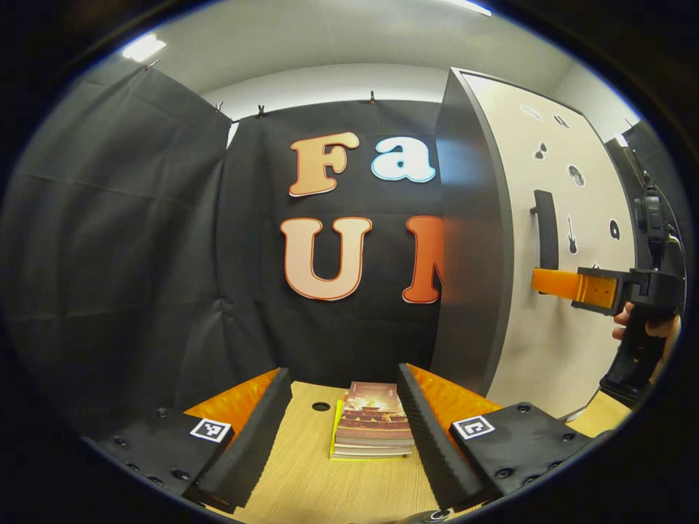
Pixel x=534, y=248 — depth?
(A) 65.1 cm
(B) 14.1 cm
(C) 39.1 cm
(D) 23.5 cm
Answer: D
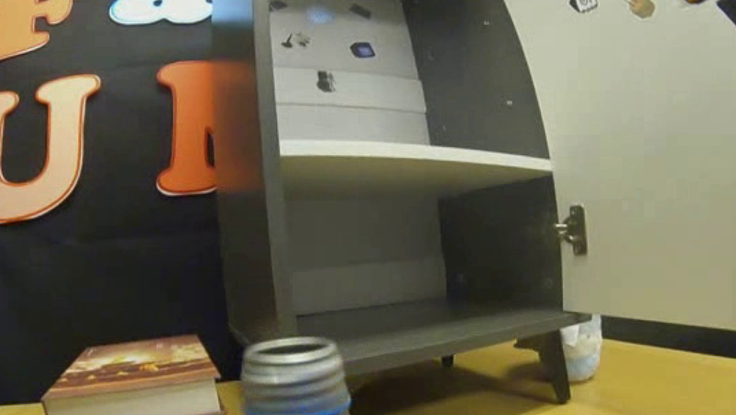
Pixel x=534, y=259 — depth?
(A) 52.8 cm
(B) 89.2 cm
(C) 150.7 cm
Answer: A
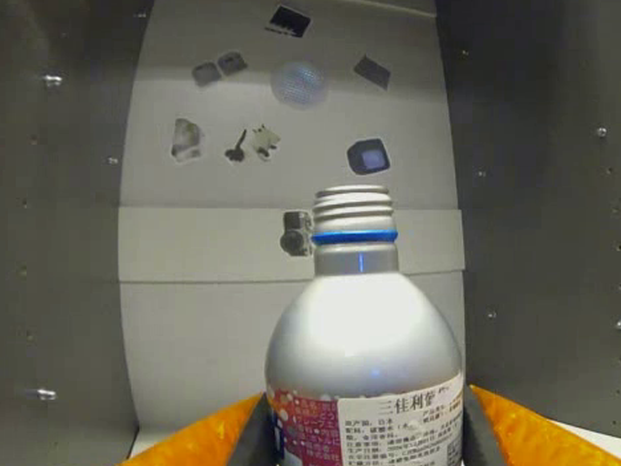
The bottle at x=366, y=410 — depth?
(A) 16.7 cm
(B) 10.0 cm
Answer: B
